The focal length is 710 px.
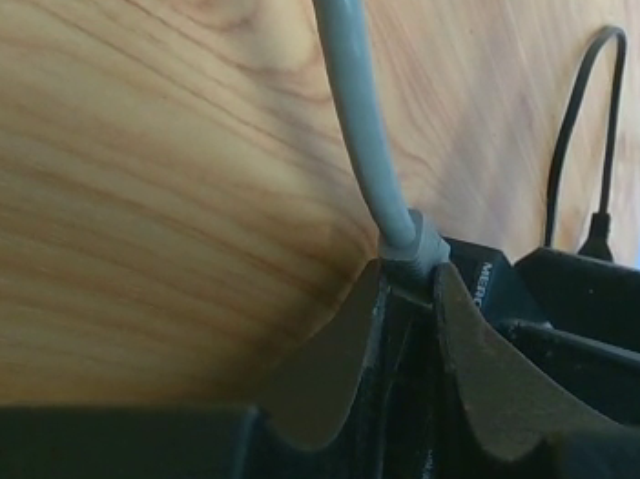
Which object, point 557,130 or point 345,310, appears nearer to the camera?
point 345,310

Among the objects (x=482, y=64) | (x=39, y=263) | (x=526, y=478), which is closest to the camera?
(x=526, y=478)

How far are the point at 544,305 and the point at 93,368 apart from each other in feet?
0.56

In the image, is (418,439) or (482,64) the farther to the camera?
(482,64)

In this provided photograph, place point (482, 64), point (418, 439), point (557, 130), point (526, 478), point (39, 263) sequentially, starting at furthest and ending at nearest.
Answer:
point (557, 130)
point (482, 64)
point (418, 439)
point (39, 263)
point (526, 478)

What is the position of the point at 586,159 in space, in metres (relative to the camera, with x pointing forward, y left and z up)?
(0.375, -0.146, 0.044)

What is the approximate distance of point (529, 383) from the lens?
8.6cm

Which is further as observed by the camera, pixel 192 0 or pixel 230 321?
pixel 230 321

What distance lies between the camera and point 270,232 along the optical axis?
0.12 metres

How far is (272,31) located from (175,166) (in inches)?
1.08

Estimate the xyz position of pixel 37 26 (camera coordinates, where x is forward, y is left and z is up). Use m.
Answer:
(0.076, 0.029, 0.022)

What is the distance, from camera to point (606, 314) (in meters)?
0.22

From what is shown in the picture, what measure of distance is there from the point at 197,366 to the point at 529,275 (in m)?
0.15

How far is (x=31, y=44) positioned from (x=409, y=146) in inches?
4.05

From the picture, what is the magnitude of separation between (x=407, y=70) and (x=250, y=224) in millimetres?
60

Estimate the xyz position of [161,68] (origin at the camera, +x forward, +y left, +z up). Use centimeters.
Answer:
(9.2, 2.0, 2.2)

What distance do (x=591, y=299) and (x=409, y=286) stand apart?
11.0cm

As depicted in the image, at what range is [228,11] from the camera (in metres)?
0.10

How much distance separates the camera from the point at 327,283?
5.66 inches

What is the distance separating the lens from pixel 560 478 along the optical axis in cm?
3.8

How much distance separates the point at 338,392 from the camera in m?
0.09

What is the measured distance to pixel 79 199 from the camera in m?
0.09

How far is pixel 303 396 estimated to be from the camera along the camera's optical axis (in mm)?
83
